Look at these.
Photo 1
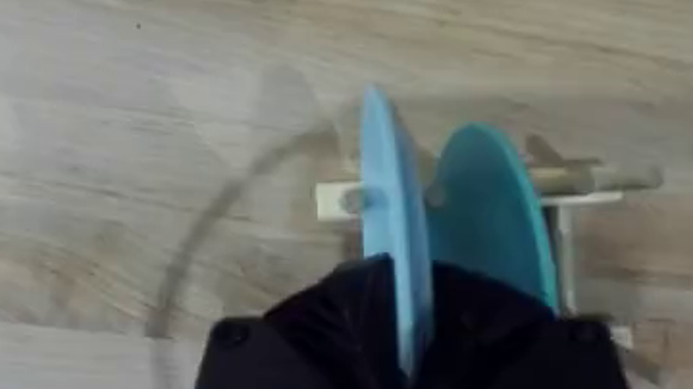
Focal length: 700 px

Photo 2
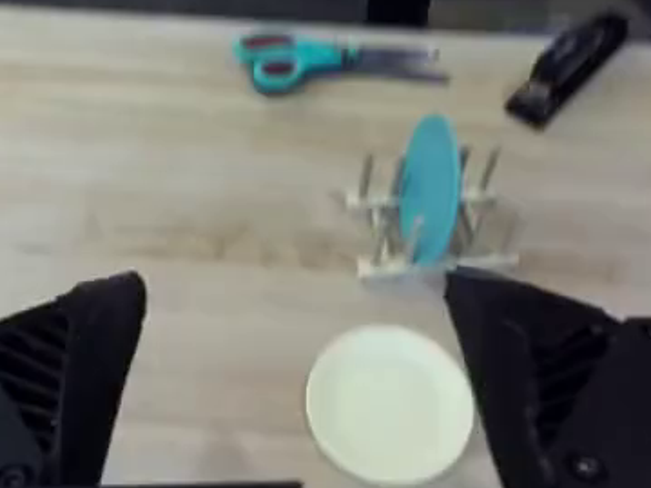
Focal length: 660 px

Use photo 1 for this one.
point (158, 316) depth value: 29.3 cm
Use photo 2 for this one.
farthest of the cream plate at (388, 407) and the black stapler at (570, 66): the black stapler
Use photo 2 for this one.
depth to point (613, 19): 67.9 cm
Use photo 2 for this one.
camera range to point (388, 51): 68.1 cm
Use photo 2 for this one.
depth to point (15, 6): 215.1 cm
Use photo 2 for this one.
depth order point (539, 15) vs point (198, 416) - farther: point (539, 15)
